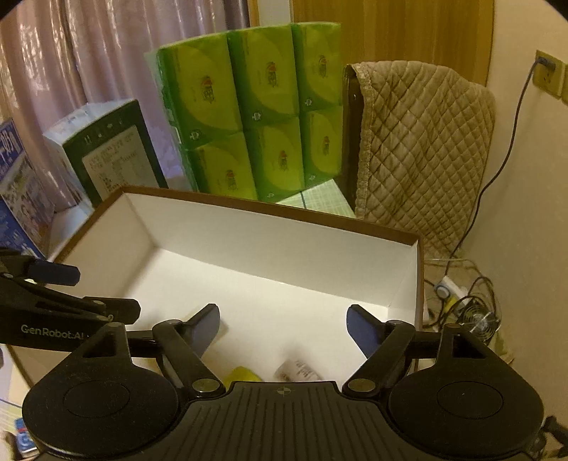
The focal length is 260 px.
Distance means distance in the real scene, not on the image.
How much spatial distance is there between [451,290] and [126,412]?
2.321 feet

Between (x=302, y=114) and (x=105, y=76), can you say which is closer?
(x=302, y=114)

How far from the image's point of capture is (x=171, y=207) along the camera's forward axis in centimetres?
27.9

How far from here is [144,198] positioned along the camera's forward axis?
284mm

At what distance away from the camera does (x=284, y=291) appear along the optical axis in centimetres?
30.5

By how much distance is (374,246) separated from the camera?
216 mm

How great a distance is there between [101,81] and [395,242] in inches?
55.83

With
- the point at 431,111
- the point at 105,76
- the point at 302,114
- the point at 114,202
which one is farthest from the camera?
the point at 105,76

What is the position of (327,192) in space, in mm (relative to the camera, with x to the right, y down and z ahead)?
(71, -86, 422)

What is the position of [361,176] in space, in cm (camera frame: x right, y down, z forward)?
(15.4, -13.8, 49.9)

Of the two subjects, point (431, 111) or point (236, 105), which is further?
point (431, 111)

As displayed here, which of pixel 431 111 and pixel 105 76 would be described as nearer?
pixel 431 111

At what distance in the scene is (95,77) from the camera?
833mm

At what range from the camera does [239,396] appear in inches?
2.09

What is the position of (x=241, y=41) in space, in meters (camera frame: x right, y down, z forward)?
(-0.048, -0.231, 0.232)

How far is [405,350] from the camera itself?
7.3 centimetres

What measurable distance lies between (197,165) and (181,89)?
0.101m

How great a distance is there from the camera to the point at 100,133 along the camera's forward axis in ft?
0.866

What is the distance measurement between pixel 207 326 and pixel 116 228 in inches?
10.32

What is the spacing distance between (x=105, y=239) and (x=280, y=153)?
0.865 feet

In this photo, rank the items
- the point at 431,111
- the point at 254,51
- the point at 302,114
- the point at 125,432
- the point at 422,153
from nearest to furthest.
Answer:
the point at 125,432
the point at 254,51
the point at 302,114
the point at 431,111
the point at 422,153

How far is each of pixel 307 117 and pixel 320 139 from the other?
50 millimetres

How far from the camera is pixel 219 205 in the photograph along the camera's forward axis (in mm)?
249
